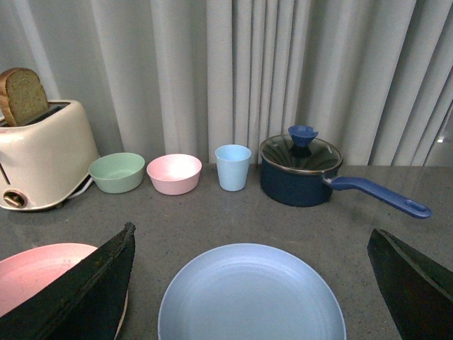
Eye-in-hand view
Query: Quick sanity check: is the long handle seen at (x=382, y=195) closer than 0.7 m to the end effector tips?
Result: Yep
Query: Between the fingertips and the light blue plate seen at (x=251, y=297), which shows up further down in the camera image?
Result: The light blue plate seen at (x=251, y=297)
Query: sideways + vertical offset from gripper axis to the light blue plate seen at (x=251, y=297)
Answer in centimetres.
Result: Right by 2.5 cm and down by 26.9 cm
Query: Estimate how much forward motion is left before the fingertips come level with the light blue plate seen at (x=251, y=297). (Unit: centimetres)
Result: 17.1 cm
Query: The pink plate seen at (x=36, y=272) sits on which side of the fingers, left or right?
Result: Left
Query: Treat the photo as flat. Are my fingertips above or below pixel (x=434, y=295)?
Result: Above
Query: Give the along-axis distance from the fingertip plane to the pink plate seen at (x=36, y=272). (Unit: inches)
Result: 7.8 in
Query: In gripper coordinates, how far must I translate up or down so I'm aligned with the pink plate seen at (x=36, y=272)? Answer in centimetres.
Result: Down by 25.3 cm
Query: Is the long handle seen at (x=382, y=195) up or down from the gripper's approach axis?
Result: Down
